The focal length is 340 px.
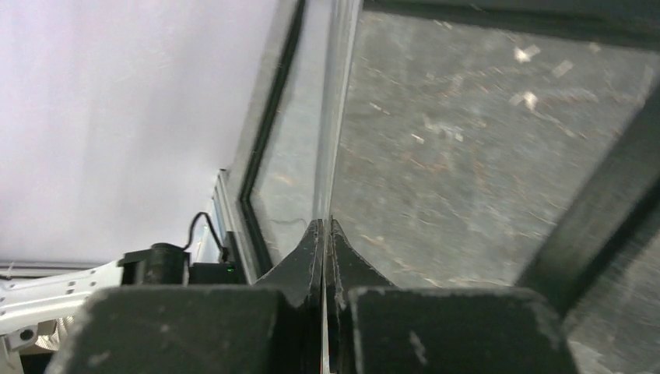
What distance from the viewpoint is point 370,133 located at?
0.274 m

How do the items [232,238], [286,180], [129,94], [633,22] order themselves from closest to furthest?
[633,22] → [286,180] → [232,238] → [129,94]

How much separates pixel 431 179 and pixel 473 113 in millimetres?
46

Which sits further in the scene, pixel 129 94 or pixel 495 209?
pixel 129 94

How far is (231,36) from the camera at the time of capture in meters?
0.626

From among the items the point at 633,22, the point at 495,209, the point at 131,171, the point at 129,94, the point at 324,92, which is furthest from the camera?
the point at 131,171

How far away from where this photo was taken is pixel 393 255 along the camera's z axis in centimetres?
22.9

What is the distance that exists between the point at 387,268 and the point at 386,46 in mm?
175

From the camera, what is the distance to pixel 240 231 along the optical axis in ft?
1.745

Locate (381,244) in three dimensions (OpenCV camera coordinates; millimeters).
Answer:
(38, 40, 242)

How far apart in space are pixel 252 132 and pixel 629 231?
520 millimetres

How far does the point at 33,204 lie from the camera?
64.6cm

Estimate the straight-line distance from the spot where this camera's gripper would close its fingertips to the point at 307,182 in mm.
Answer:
213

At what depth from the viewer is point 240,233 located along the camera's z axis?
0.538m

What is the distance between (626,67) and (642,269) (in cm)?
7.7

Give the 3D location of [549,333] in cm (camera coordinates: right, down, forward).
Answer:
(2.0, 1.3, 3.1)

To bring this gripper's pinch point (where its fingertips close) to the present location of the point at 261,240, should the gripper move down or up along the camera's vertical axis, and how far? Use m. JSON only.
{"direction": "down", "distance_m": 0.054}

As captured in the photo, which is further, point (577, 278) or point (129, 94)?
point (129, 94)

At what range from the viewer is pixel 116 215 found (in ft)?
2.339

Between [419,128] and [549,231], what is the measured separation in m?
0.105

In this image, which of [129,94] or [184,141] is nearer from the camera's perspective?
[129,94]

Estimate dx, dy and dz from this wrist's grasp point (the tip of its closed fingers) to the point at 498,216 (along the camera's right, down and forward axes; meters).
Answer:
(0.086, -0.002, 0.017)

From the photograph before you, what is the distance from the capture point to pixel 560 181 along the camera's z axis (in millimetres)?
144

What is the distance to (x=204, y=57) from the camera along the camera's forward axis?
2.059 feet

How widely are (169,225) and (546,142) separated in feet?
2.558

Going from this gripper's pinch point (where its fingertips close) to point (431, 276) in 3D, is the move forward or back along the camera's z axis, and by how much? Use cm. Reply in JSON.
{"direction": "forward", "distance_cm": 4.9}

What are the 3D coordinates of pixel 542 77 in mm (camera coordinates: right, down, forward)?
(101, -52, 158)
